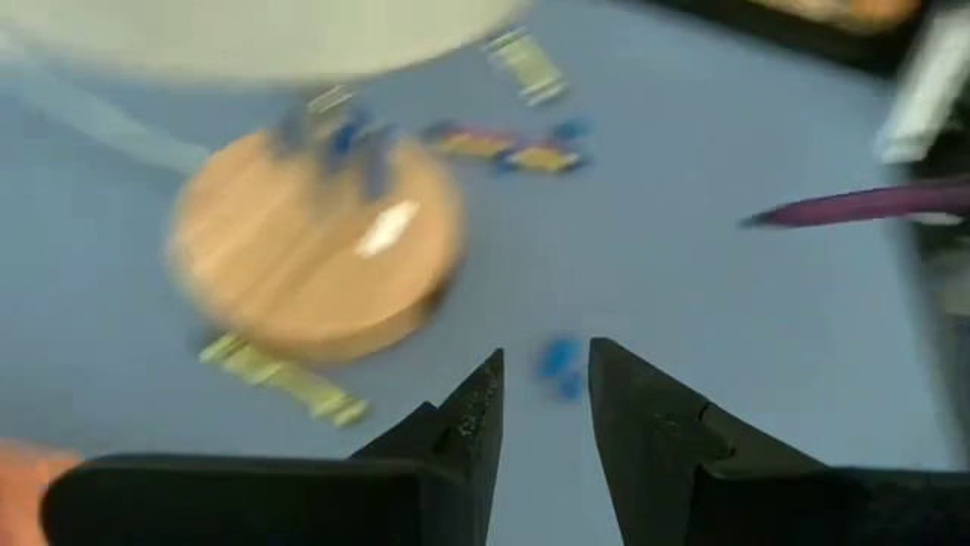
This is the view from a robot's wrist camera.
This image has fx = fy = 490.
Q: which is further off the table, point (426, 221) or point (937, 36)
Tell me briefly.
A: It's point (937, 36).
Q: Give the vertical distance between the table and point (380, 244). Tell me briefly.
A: Its height is 32 millimetres.
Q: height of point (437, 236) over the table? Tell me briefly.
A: It's 32 millimetres up.
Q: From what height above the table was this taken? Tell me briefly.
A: It's 243 millimetres up.
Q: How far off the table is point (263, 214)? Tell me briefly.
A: It's 32 millimetres up.
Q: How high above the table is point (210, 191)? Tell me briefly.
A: Its height is 32 millimetres.
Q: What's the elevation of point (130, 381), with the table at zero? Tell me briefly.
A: It's 0 millimetres up.
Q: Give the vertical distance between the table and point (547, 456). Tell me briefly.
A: It's 0 millimetres up.
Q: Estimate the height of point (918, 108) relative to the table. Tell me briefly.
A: Its height is 27 millimetres.
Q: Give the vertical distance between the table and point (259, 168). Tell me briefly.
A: It's 32 millimetres up.
